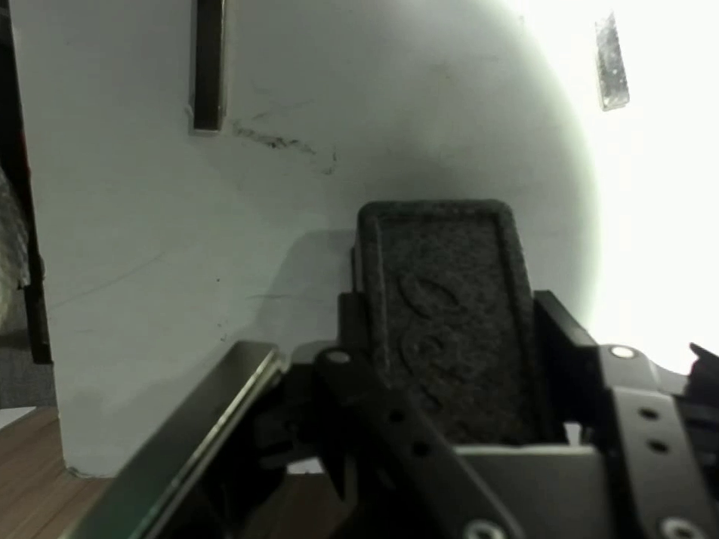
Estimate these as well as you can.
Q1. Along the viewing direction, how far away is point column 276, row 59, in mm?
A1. Point column 276, row 59 sits about 205 millimeters away.

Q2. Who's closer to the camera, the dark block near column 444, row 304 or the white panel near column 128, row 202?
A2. The dark block is nearer the lens.

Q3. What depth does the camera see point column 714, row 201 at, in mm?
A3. Close to 200 millimeters.

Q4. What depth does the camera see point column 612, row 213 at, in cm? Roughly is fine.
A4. Point column 612, row 213 sits about 20 centimeters away.

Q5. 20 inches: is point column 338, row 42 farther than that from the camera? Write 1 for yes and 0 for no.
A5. 0

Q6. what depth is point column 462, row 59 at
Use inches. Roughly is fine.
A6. The camera is 8 inches from point column 462, row 59.

